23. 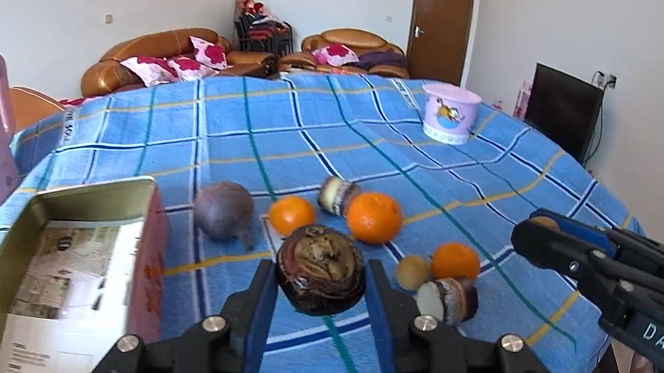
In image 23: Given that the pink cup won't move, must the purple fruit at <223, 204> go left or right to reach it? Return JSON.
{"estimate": "right"}

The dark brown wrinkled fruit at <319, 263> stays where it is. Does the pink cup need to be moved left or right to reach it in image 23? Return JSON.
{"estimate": "left"}

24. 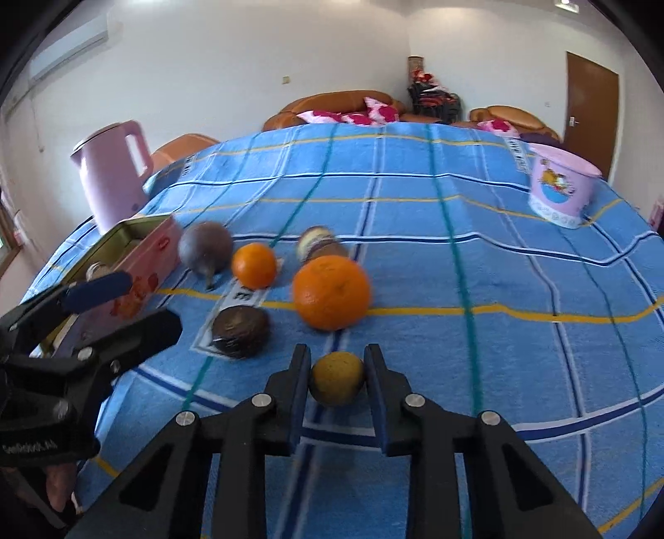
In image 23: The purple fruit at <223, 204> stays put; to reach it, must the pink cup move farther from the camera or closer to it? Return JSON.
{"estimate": "closer"}

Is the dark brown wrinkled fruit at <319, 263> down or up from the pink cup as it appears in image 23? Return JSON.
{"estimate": "down"}

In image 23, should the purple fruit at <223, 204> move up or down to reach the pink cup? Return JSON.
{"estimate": "up"}

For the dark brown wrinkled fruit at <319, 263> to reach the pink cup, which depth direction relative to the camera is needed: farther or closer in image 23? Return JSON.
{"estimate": "farther"}

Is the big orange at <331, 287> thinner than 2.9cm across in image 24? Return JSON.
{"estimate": false}

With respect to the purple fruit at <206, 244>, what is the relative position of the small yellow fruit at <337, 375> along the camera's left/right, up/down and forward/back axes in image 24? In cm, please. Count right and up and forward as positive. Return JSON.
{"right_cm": 10.3, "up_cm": -7.1, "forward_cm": -7.9}

